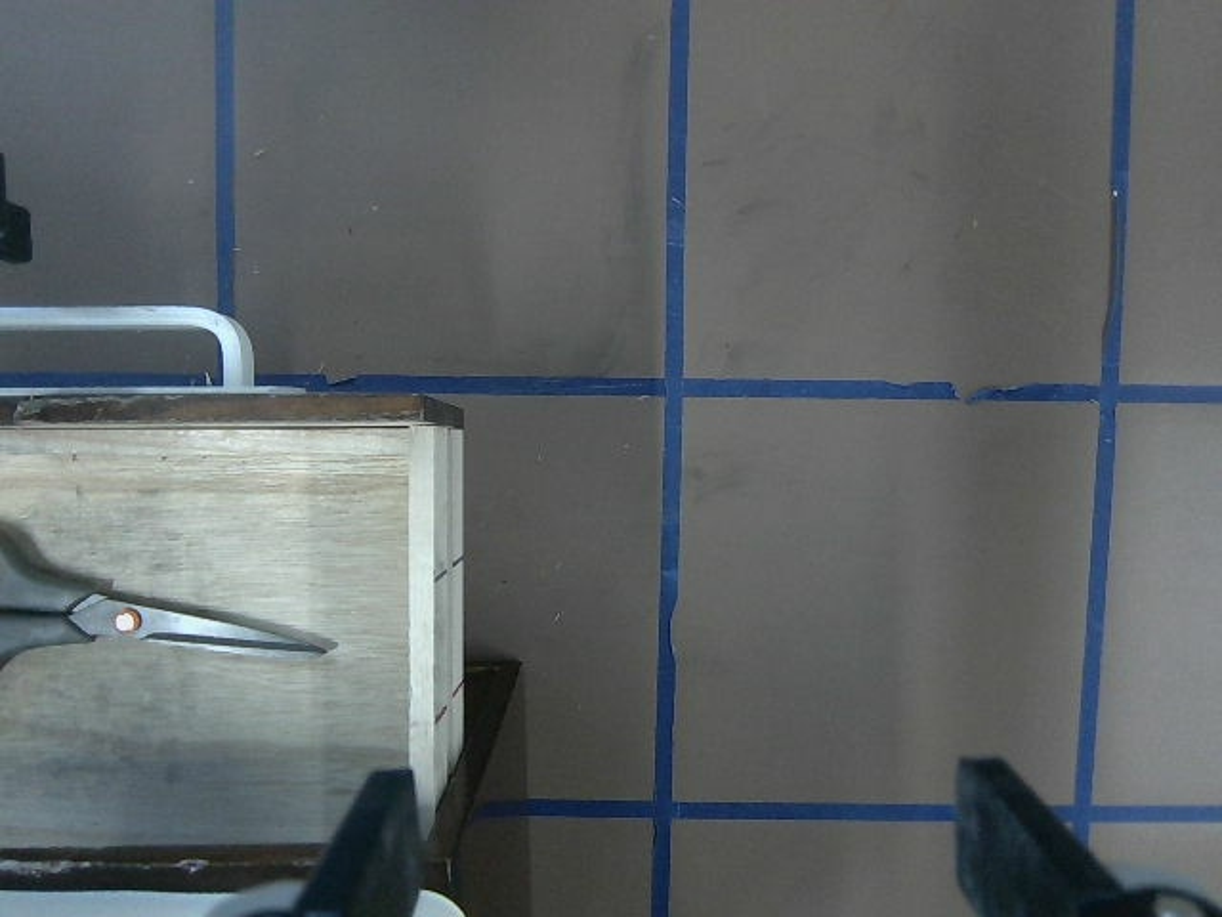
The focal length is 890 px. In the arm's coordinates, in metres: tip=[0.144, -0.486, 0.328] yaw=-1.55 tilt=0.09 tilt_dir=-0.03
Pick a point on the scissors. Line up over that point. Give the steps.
Scissors: at (48, 606)
Going straight down, the gripper lands at: (640, 556)
Gap right in the picture ≈ -0.250 m
Gap up in the picture ≈ -0.002 m
Picture right, in the arm's axes = (cos(yaw), sin(yaw)) = (cos(-1.55), sin(-1.55)) = (0.021, -1.000)
Picture up, in the arm's axes = (-sin(yaw), cos(yaw)) = (1.000, 0.021)
Move = gap right × picture right + gap up × picture up = -0.250 × (0.021, -1.000) + (-0.002) × (1.000, 0.021) = (-0.007, 0.250) m
Goal = tip + move = (0.144, -0.486) + (-0.007, 0.250) = (0.137, -0.236) m
Distance to move = √((-0.007)² + 0.250²) = 0.250 m
Lined up before moving (within 0.02 m)? 0.250 ≥ 0.02, so no
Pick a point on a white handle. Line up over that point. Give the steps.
White handle: at (218, 319)
Going straight down, the gripper lands at: (640, 556)
Gap right in the picture ≈ -0.219 m
Gap up in the picture ≈ 0.132 m
Picture right, in the arm's axes = (cos(yaw), sin(yaw)) = (cos(-1.55), sin(-1.55)) = (0.021, -1.000)
Picture up, in the arm's axes = (-sin(yaw), cos(yaw)) = (1.000, 0.021)
Move = gap right × picture right + gap up × picture up = -0.219 × (0.021, -1.000) + 0.132 × (1.000, 0.021) = (0.127, 0.222) m
Goal = tip + move = (0.144, -0.486) + (0.127, 0.222) = (0.271, -0.264) m
Distance to move = √(0.127² + 0.222²) = 0.256 m
Lined up before moving (within 0.02 m)? 0.256 ≥ 0.02, so no
